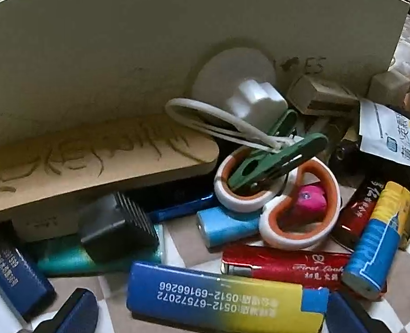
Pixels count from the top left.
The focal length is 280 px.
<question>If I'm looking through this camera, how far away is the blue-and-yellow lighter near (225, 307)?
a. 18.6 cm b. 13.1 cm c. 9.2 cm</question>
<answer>c.</answer>
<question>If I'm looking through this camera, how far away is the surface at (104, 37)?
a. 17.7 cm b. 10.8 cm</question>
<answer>b.</answer>
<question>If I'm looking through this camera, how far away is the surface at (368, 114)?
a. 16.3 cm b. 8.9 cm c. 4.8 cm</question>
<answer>a.</answer>
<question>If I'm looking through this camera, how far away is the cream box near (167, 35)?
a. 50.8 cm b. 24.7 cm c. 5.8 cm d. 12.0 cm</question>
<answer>d.</answer>
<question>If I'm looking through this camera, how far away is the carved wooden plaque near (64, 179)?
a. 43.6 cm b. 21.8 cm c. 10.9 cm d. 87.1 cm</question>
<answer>c.</answer>
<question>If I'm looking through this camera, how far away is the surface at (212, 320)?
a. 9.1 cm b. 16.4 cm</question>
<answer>a.</answer>
